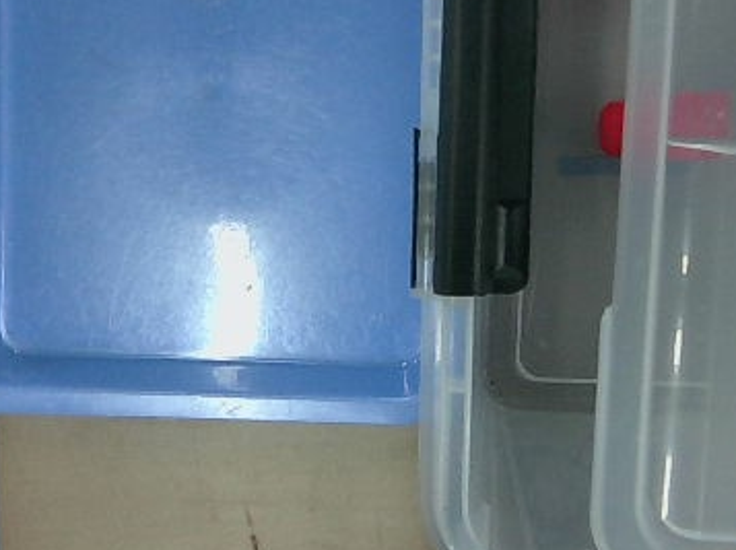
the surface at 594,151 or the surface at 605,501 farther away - the surface at 594,151
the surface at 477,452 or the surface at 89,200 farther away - the surface at 89,200
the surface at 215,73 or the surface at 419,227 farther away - the surface at 215,73
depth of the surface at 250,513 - 0.50 meters
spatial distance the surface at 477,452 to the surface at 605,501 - 0.04 meters
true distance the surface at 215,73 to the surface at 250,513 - 0.22 meters
